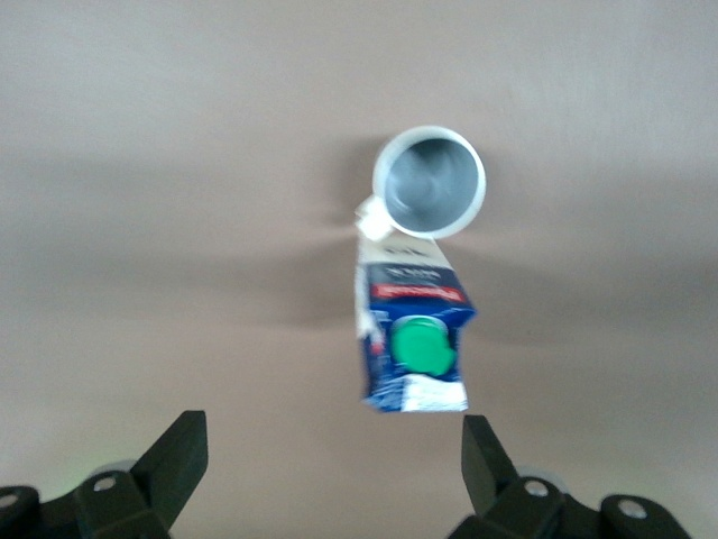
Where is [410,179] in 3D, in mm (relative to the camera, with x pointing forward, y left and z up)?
(422, -46, 92)

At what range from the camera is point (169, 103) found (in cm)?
40.4

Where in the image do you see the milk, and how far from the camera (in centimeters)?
(413,348), 26.4 centimeters

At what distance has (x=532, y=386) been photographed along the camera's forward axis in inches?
19.66

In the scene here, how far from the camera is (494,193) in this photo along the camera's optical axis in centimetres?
43.0

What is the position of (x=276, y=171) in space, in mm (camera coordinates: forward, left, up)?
(423, 84, 100)

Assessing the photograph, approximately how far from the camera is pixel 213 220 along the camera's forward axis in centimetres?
43.9

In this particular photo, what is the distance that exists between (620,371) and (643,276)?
0.114 meters

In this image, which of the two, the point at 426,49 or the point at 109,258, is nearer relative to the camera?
the point at 426,49

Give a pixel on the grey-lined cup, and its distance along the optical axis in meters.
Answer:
[430,183], 0.423 meters

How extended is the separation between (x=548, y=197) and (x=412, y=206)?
0.446 ft

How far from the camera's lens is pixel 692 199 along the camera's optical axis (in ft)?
1.415

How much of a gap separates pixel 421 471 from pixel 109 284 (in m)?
0.423

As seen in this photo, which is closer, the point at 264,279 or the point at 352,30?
the point at 352,30

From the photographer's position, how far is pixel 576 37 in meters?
0.386

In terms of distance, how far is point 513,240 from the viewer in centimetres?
44.5

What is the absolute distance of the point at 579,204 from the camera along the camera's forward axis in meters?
0.433

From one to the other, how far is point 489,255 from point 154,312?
364mm

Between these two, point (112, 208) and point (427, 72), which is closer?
point (427, 72)
